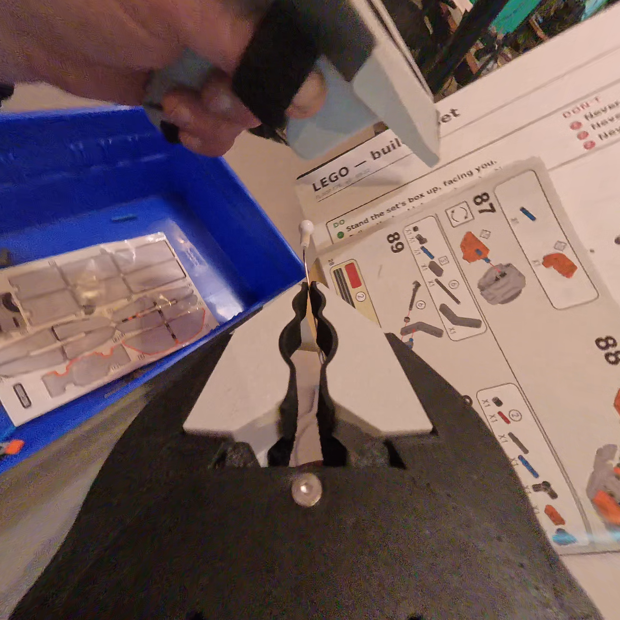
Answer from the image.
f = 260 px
- How far does the camera sit from the spot at pixel (388, 4)?
(A) 1.70 m
(B) 0.98 m
- A
- Say whether the spot at pixel (568, 58) sits closer to the lens than the spot at pixel (153, 131) does.
(A) Yes
(B) No
- A
- Is the spot at pixel (142, 480) less than 0.03 m from the camera?
(A) Yes
(B) No
- B
- Distance from camera to the spot at pixel (361, 108): does it exceed 0.2 m?
(A) No
(B) Yes
- A
- what's the real distance the spot at pixel (361, 108) to the spot at pixel (568, 58)
(A) 0.13 m
(B) 0.08 m
- A
- Check whether the distance from the camera to the spot at pixel (517, 373) is below 0.062 m.
(A) Yes
(B) No
- B
- Would the spot at pixel (209, 81) be more than 0.07 m from the camera in this shot?
(A) Yes
(B) No
- A
- How far do you reckon the spot at pixel (388, 4) is from the spot at pixel (209, 81)?
(A) 4.37 m
(B) 2.53 m
- B
